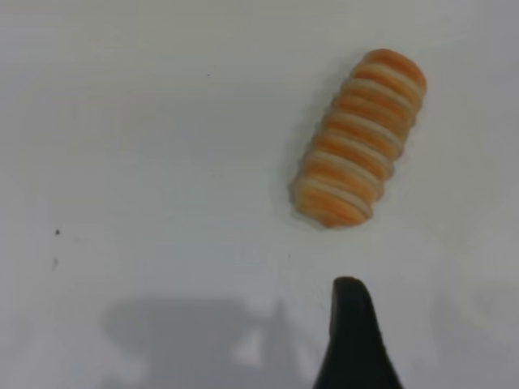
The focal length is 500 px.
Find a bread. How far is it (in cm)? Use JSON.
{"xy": [358, 138], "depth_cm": 31.5}
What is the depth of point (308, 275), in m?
0.332
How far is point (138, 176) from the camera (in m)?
0.342
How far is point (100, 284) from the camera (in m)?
0.316
